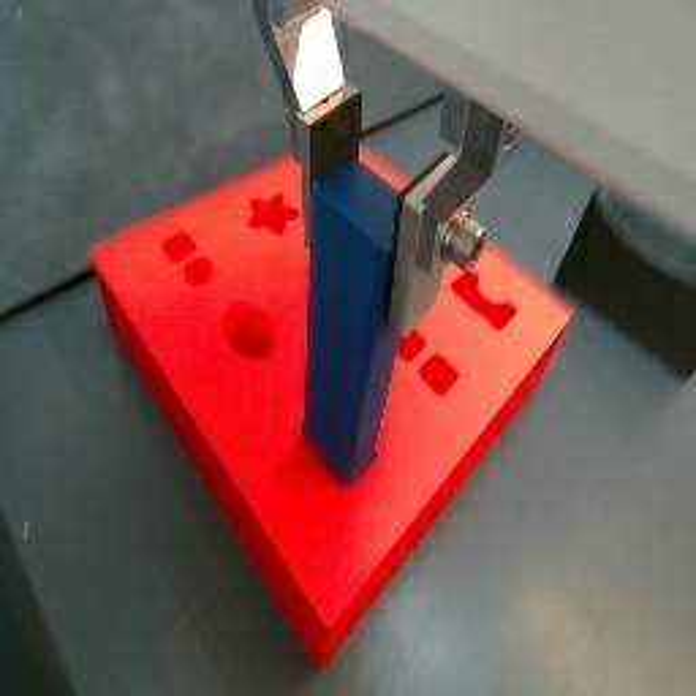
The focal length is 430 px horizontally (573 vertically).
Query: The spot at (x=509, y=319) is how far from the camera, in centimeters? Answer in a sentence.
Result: The range from the camera to the spot at (x=509, y=319) is 28.4 cm.
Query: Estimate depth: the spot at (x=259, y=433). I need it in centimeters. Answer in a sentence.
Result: The camera sees the spot at (x=259, y=433) at a depth of 21.5 cm.
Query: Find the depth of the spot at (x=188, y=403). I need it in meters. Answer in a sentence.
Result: The camera sees the spot at (x=188, y=403) at a depth of 0.220 m.
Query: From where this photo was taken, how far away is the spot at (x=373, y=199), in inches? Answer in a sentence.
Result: The camera is separated from the spot at (x=373, y=199) by 5.2 in.
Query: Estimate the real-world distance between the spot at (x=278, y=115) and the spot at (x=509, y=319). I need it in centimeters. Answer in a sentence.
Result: The straight-line distance between the spot at (x=278, y=115) and the spot at (x=509, y=319) is 28.0 cm.
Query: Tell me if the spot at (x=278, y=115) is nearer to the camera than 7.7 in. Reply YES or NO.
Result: NO.
